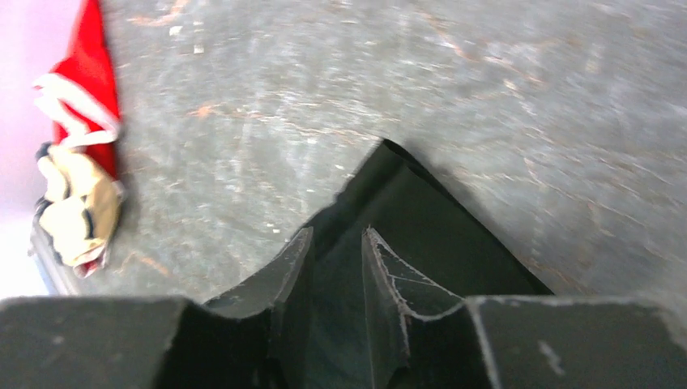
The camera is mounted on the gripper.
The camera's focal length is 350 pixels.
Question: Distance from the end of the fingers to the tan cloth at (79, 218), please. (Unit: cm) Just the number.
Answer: 35.9

